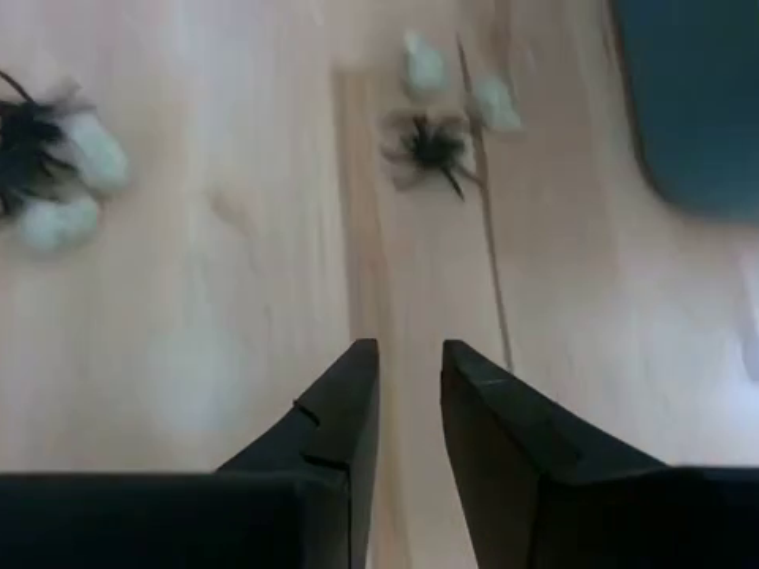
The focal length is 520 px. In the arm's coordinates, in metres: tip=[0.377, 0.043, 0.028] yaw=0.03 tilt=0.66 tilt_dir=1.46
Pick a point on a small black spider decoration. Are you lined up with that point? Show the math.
Small black spider decoration: at (11, 165)
Where the gripper would land if lowered straight down: (397, 382)
Gap right in the picture ~ -0.104 m
Gap up in the picture ~ 0.054 m
Picture right, in the arm's axes = (cos(yaw), sin(yaw)) = (cos(0.03), sin(0.03)) = (1.000, 0.030)
Picture up, in the arm's axes = (-sin(yaw), cos(yaw)) = (-0.030, 1.000)
Move = gap right * picture right + gap up * picture up = -0.104 * (1.000, 0.030) + 0.054 * (-0.030, 1.000) = (-0.106, 0.051) m
Target = tip + move = (0.377, 0.043) + (-0.106, 0.051) = (0.271, 0.094) m
Distance to move = sqrt((-0.106)**2 + 0.051**2) = 0.118 m
Lined up (within 0.02 m)? 0.118 >= 0.02, so no
